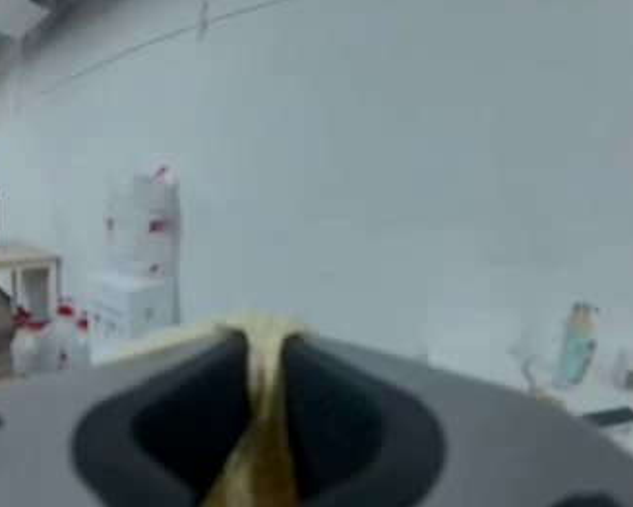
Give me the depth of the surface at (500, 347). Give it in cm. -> Maybe 94.9 cm.
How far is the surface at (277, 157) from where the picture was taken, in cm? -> Around 109.2 cm.
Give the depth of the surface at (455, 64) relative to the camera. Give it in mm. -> It's roughly 857 mm from the lens.
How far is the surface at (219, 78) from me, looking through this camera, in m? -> It's about 1.116 m away.
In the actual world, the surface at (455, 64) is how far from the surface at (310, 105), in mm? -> About 555 mm apart.
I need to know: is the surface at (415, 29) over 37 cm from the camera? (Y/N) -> Y.
